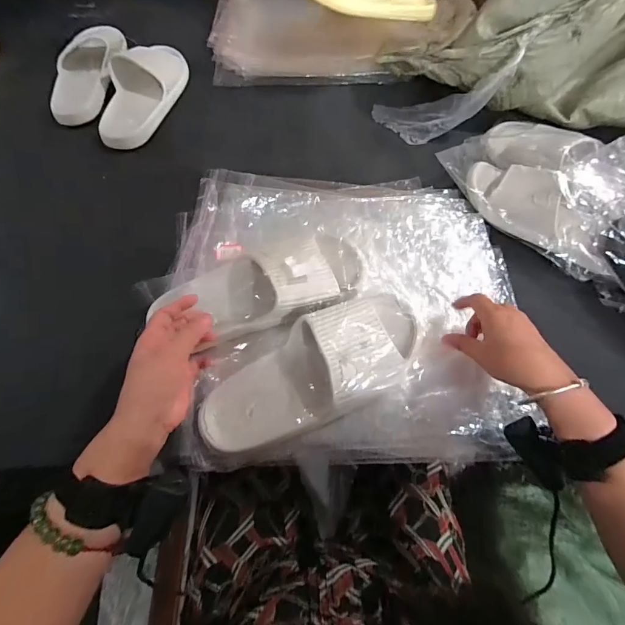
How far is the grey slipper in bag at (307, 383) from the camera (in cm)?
41.5
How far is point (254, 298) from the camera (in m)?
0.415
